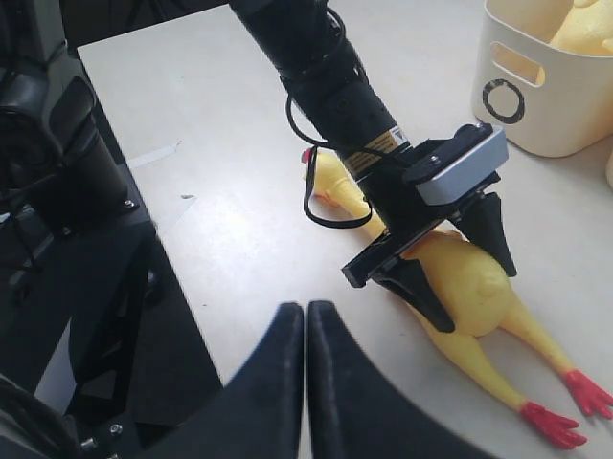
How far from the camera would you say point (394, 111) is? That's 66.2 centimeters.
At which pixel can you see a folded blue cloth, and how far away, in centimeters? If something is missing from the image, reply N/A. N/A
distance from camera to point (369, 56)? The camera is 76.5 centimeters from point (369, 56).
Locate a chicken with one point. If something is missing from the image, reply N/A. (469, 288)
